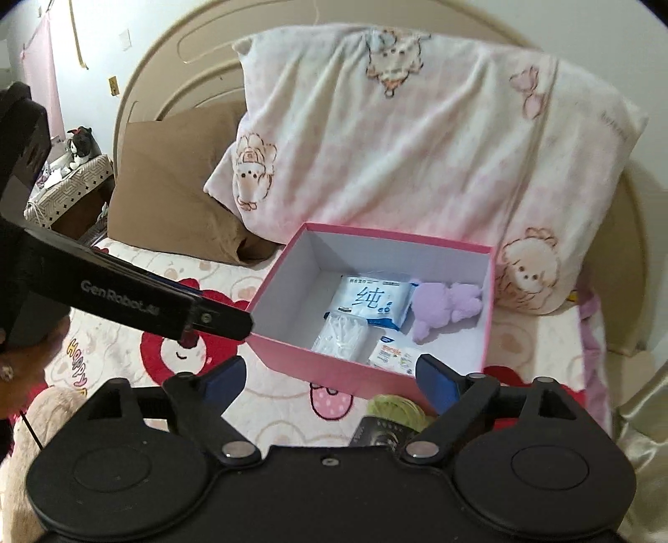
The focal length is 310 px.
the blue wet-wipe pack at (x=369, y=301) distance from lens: 18.1 inches
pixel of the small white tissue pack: (x=392, y=355)
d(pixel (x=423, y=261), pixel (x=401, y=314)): 3.3 inches
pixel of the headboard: (x=175, y=54)
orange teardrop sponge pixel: orange teardrop sponge not visible
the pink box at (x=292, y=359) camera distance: 14.4 inches
